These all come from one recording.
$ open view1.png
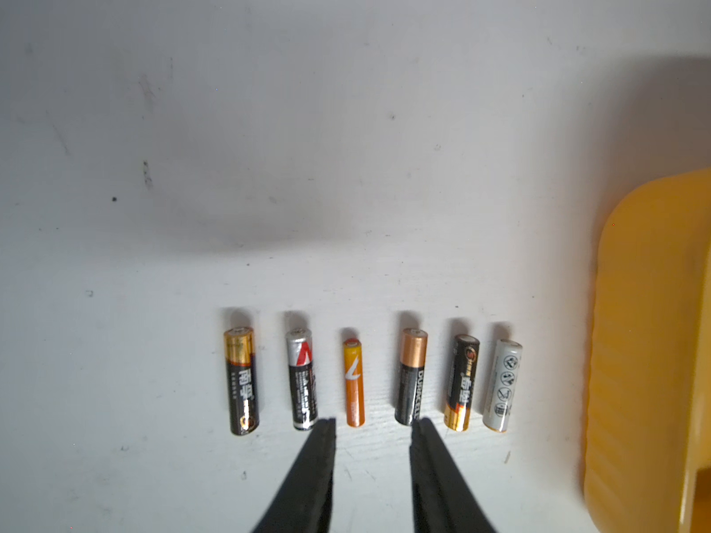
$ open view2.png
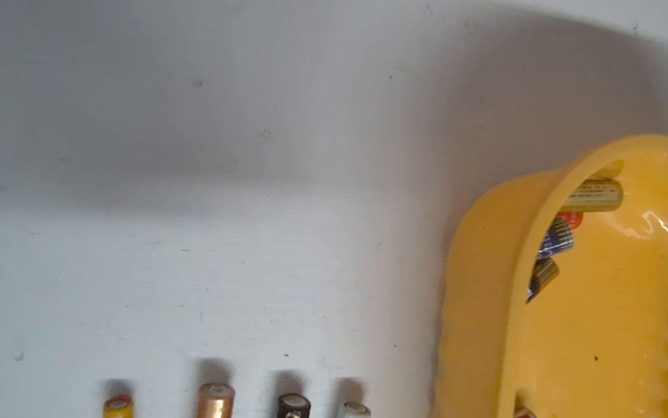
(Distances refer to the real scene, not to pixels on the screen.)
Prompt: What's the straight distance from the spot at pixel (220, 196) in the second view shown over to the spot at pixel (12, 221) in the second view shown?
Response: 2.7 in

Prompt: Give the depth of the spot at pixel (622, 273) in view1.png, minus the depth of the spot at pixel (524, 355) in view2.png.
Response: -1.7 in

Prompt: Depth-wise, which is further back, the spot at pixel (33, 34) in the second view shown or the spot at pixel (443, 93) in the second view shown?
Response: the spot at pixel (443, 93) in the second view shown

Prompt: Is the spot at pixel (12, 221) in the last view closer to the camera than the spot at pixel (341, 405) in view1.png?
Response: yes

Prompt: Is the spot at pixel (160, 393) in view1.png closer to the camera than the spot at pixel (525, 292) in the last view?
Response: no

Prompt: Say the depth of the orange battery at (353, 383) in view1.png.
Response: 6.3 in

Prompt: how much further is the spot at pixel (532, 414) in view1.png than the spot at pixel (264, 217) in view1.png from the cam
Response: 1.1 in

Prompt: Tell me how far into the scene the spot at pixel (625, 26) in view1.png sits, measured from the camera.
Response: 6.2 in

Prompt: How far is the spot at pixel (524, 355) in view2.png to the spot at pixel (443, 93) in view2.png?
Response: 4.8 in

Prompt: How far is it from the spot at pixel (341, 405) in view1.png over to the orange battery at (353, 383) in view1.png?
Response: 0.8 in

